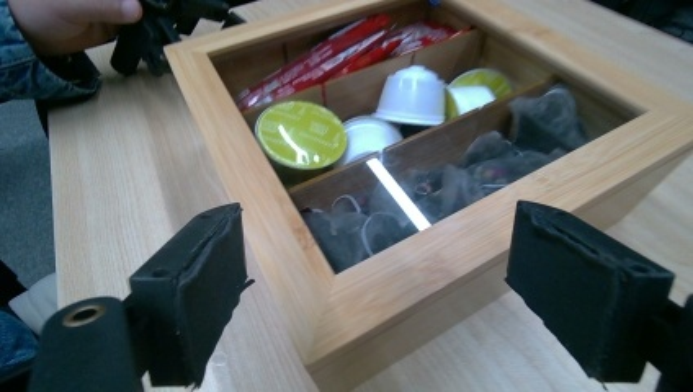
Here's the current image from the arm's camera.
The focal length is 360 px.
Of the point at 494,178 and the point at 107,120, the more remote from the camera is the point at 107,120.
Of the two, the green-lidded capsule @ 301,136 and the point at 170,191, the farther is the point at 170,191.
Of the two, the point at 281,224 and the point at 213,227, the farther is the point at 281,224.
